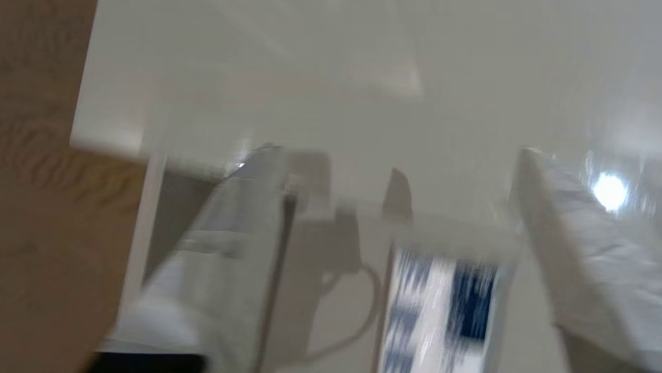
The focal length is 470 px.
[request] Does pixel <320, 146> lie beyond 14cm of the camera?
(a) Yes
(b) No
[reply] a
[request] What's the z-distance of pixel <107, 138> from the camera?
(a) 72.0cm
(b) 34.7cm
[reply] b
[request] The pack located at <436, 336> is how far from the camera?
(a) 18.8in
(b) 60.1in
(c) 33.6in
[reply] a
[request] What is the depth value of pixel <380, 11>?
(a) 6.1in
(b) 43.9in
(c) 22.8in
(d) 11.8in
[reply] d
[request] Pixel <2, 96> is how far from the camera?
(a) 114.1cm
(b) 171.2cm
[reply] a
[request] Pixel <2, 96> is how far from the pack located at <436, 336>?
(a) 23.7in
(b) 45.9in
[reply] b
